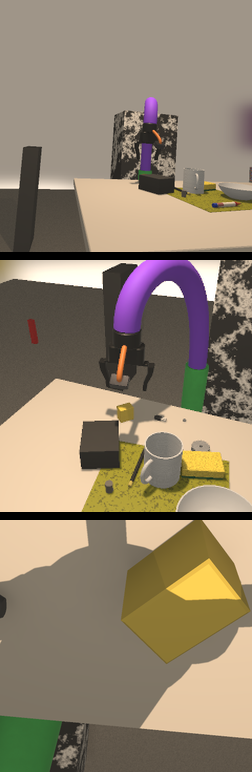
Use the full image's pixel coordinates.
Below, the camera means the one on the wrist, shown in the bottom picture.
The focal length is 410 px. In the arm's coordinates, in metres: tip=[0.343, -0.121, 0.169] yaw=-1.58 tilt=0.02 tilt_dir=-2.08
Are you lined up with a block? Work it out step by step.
Block: at (183, 593)
Where the gripper would land: (173, 612)
Offset right in the picture ≈ 0.004 m
Offset up in the picture ≈ 0.008 m
Picture right, in the arm's axes = (cos(yaw), sin(yaw)) = (cos(-1.58), sin(-1.58)) = (-0.009, -1.000)
Picture up, in the arm's axes = (-sin(yaw), cos(yaw)) = (1.000, -0.009)
Move = offset right × picture right + offset up × picture up = 0.004 × (-0.009, -1.000) + 0.008 × (1.000, -0.009) = (0.008, -0.004) m
New position = tip + move = (0.343, -0.121) + (0.008, -0.004) = (0.351, -0.125) m
Distance to move = √(0.008² + (-0.004)²) = 0.009 m
Lined up (within 0.02 m)? 0.009 < 0.02, so yes
